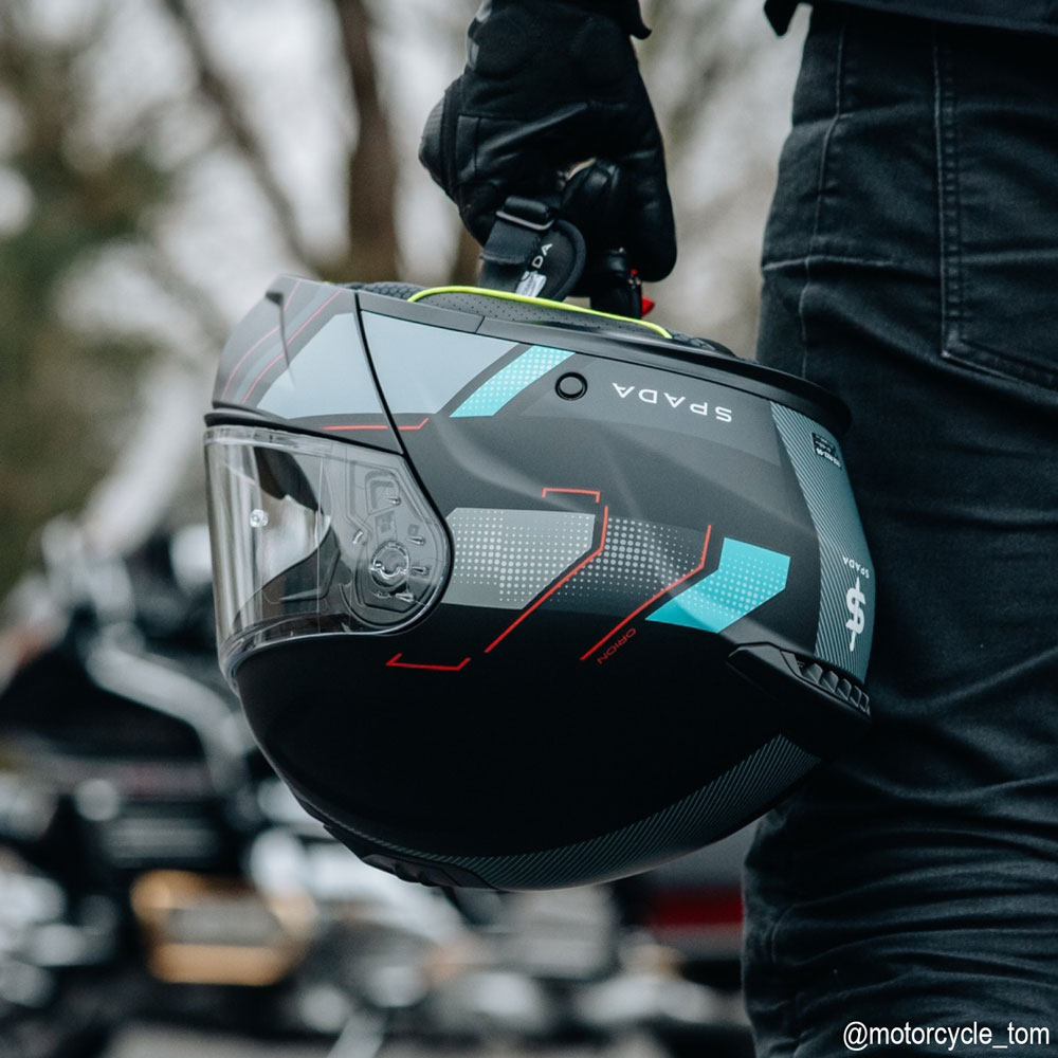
> Kindly provide the distance between the neon yellow strip on helmet near (537, 302) and the clear helmet visor near (315, 540). No need to be exact. Tell me briefly.
Approximately 152 mm.
> Let me know whether the motorcycle helmet near (528, 578) is farther from the camera than 400 mm.
yes
> What's the range from the camera to the clear helmet visor? No need to be exact. Tell me briefly.
The camera is 1043 mm from the clear helmet visor.
> Say whether the neon yellow strip on helmet near (537, 302) is located less than 2000 mm from the camera that shot this.
yes
> distance from camera to the point at (523, 143)? No need to be exact. Tell me briefly.
Approximately 1109 mm.
